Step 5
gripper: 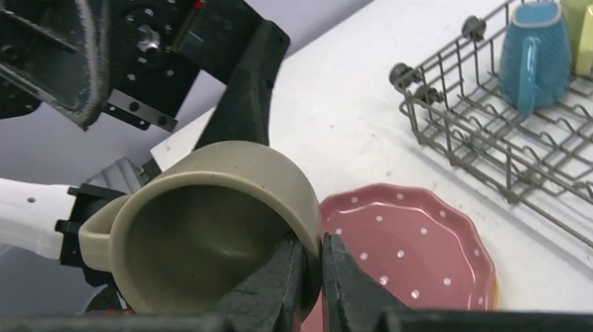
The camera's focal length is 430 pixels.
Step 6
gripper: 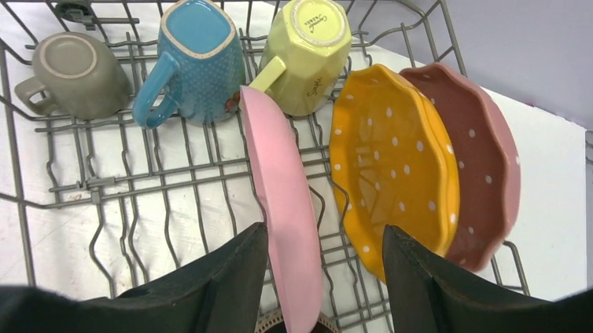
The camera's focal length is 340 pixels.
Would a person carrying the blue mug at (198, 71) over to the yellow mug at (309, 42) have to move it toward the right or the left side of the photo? right
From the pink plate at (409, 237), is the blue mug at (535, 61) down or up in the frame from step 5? up
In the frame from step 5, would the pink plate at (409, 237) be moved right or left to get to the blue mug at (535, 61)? right
